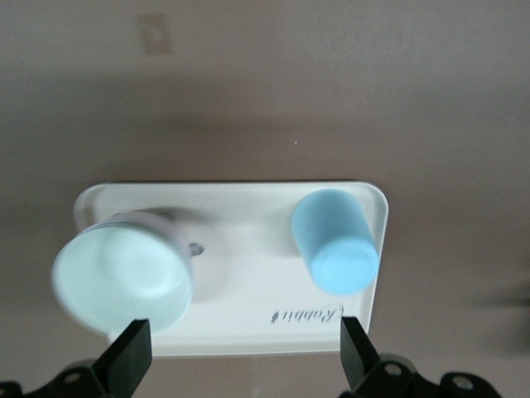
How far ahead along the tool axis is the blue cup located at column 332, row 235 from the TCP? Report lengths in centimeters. 9.1
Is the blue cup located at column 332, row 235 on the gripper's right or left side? right
